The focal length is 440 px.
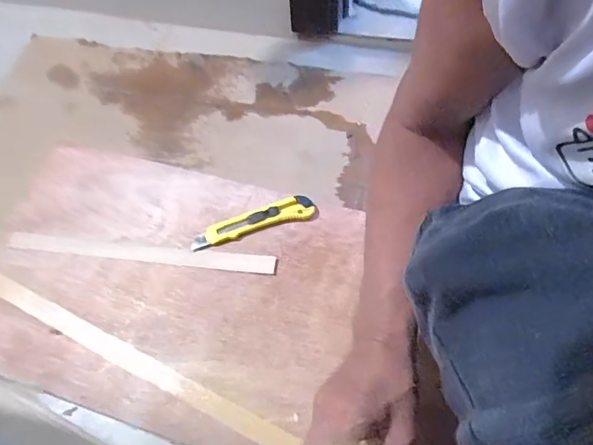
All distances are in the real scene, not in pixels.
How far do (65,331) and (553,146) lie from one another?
522 mm

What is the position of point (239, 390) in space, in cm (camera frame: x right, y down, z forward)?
(-6.1, 18.0, 47.2)

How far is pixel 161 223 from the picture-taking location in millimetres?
590

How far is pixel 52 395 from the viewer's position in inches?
18.77

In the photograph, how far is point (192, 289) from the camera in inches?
20.78

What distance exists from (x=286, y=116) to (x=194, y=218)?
235mm

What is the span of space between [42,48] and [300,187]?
559mm

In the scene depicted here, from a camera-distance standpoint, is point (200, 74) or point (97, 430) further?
point (200, 74)

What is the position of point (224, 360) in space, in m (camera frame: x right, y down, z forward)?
(-0.079, 0.153, 0.488)

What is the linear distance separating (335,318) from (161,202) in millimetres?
283

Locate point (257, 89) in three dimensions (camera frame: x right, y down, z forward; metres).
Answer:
(-0.066, -0.225, 0.742)

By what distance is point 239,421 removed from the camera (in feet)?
1.508

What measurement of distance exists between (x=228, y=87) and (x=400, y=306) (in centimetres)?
53.1

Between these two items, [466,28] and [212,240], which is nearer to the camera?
[466,28]

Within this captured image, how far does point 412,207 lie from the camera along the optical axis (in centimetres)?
37.6

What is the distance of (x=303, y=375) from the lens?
47.9 centimetres

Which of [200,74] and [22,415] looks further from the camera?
[200,74]

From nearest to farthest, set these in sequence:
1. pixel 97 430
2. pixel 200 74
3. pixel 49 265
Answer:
pixel 97 430, pixel 49 265, pixel 200 74

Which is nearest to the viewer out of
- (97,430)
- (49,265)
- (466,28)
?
(466,28)

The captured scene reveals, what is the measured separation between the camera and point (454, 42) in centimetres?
29.0

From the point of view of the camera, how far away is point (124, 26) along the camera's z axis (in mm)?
887

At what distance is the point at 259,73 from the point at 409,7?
12.11 inches

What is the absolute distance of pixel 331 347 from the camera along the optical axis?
497mm
